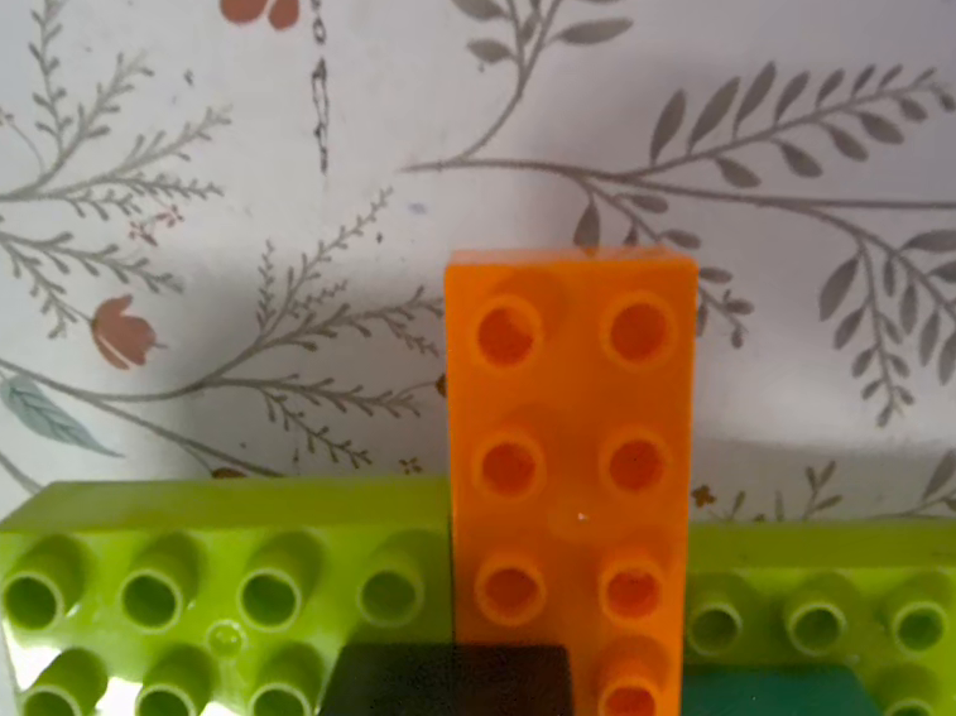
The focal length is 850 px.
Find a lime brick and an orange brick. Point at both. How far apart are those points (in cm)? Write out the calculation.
Lime brick: at (186, 599), depth: about 11.9 cm
Orange brick: at (572, 330), depth: about 10.8 cm
Difference across the image: about 6.3 cm
Depth difference = 11.9 - 10.8 = 1.1 cm
Straight-line distance = sqrt(difference across the image^2 + depth difference^2) = sqrt(6.3^2 + 1.1^2) = 6.4 cm
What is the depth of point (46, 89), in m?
0.139
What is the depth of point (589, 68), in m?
0.136
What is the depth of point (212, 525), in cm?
12.0
